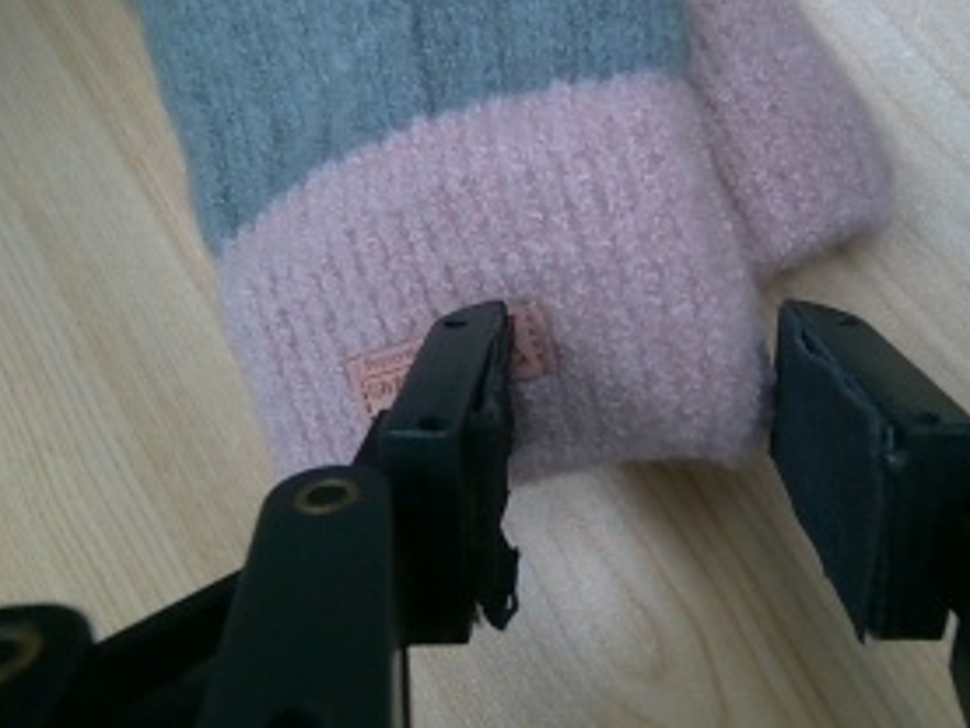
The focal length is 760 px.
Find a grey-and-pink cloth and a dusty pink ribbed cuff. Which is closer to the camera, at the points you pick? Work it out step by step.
Grey-and-pink cloth: pixel (513, 106), depth ≈ 11.4 cm
Dusty pink ribbed cuff: pixel (537, 197), depth ≈ 9.3 cm
Depths: 9.3 < 11.4
Closer to the camera: dusty pink ribbed cuff
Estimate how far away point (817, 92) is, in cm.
11.6
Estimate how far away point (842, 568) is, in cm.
7.7
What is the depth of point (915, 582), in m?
0.07
